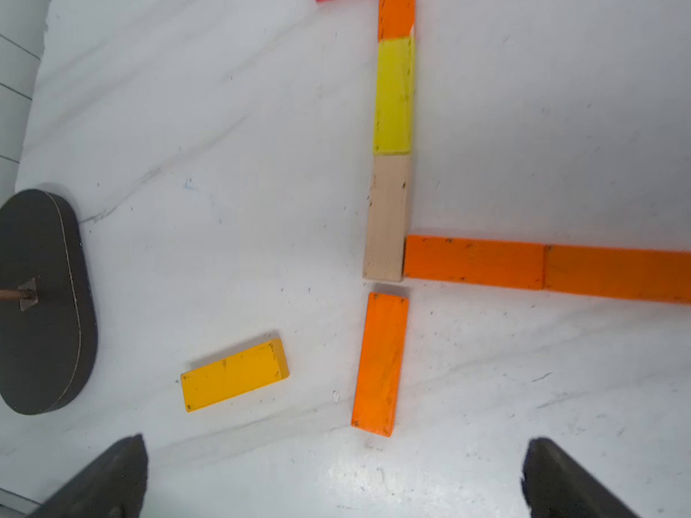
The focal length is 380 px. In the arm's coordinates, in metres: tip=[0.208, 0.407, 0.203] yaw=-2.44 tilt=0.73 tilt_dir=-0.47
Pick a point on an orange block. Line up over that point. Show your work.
Orange block: pixel (379, 363)
Where the gripper would land: (424, 371)
Gap right in the image ~ -0.030 m
Gap up in the image ~ 0.005 m
Image right, in the arm's axes = (cos(yaw), sin(yaw)) = (cos(-2.44), sin(-2.44)) = (-0.764, -0.645)
Image up, in the arm's axes = (-sin(yaw), cos(yaw)) = (0.645, -0.764)
Move = gap right * image right + gap up * image up = -0.030 * (-0.764, -0.645) + 0.005 * (0.645, -0.764) = (0.026, 0.016) m
Goal = tip + move = (0.208, 0.407) + (0.026, 0.016) = (0.234, 0.423) m
Distance to move = sqrt(0.026**2 + 0.016**2) = 0.031 m
Lined up before moving (within 0.02 m)? 0.031 >= 0.02, so no
